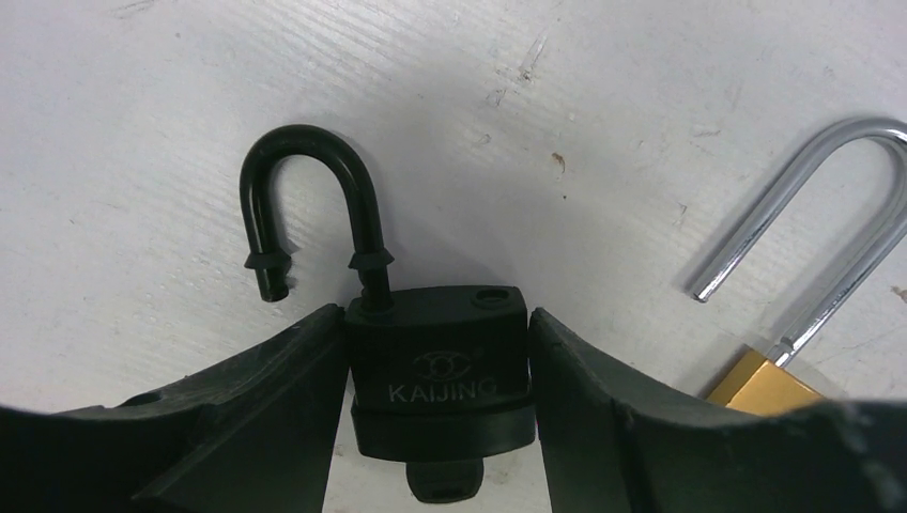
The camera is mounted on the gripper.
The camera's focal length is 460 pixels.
- If we keep only the pixel columns to the right of the black padlock at (435, 339)'s center, is the curved black shackle at (294, 139)'s center kept?
- No.
- Were the wrist camera rolled upside down about its lens axis, would the brass padlock at (761, 390) show up to the left or right of the black padlock at (435, 339)?
- Left.
- Which side edge, left or right, would the brass padlock at (761, 390) leave the frame through if it took the shortest horizontal path out?
- Right.
